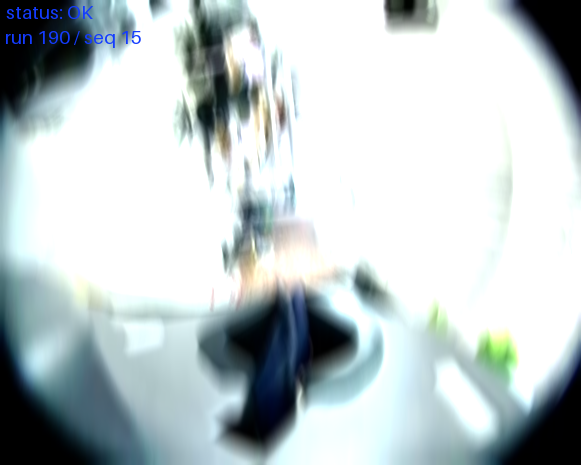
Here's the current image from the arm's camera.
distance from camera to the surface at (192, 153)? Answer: 1.80m
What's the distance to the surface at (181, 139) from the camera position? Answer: 1.43m
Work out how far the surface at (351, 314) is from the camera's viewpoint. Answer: 0.06m
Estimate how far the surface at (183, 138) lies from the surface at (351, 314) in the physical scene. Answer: 2.58m
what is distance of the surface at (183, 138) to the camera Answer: 1.50m
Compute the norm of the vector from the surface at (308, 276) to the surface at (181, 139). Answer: 3.10m
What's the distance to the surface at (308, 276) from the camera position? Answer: 2.50m
